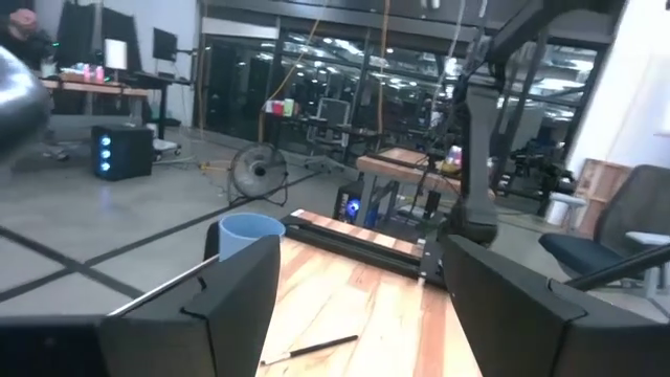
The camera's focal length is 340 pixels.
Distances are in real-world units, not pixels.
Could you work out the distance between point [396, 318] and point [238, 95]? Tell me briefly. -> 5.17 m or so.
Could you work out the distance between point [342, 27] and point [292, 70]? Tell me briefly. -> 0.92 m or so.
Could you work out the distance between point [333, 45] and point [264, 329]? Tell me briefly. -> 5.09 m or so.
